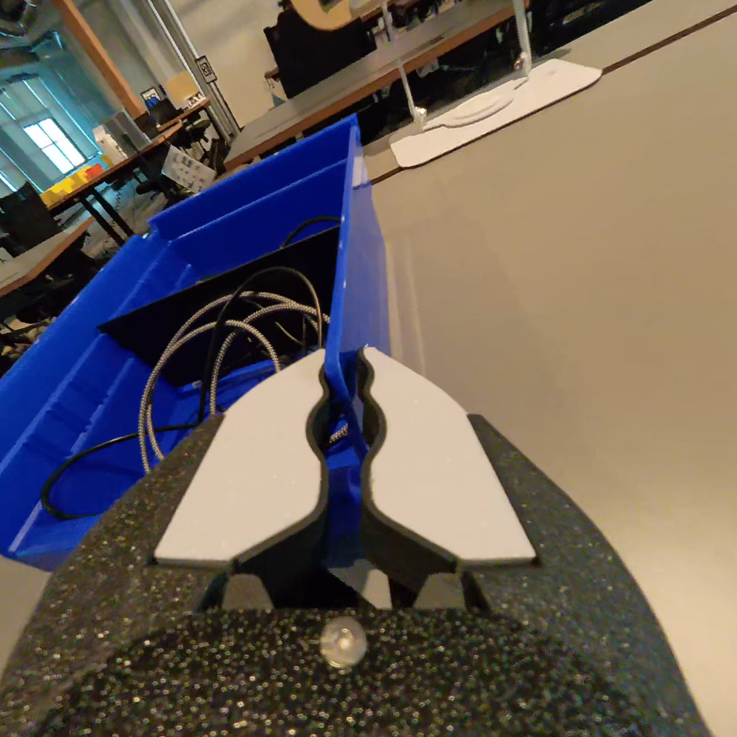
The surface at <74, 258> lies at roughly 2.24 metres from the camera.
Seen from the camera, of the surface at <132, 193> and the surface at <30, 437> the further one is the surface at <132, 193>.
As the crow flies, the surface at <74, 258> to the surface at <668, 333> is 2.90 metres.
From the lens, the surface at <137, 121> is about 4.12 metres away.
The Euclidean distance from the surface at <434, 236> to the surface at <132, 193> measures 5.97 metres.
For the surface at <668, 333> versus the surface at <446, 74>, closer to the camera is the surface at <668, 333>.
